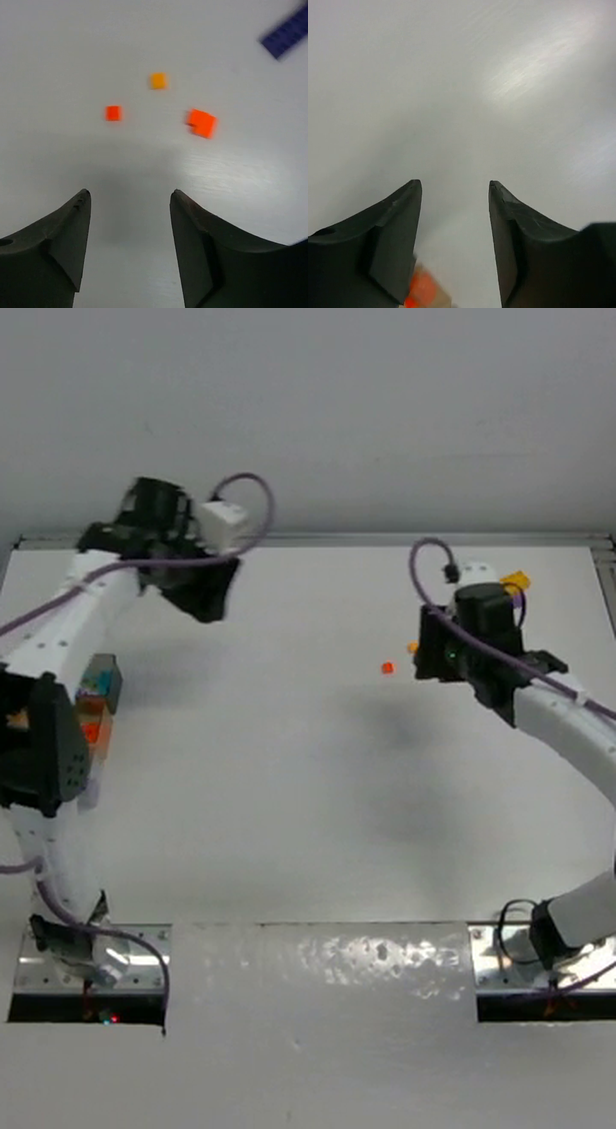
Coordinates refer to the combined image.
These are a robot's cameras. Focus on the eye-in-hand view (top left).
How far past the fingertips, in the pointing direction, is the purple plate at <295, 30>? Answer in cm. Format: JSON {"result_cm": 19.2}
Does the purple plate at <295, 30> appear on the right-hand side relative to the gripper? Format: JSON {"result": true}
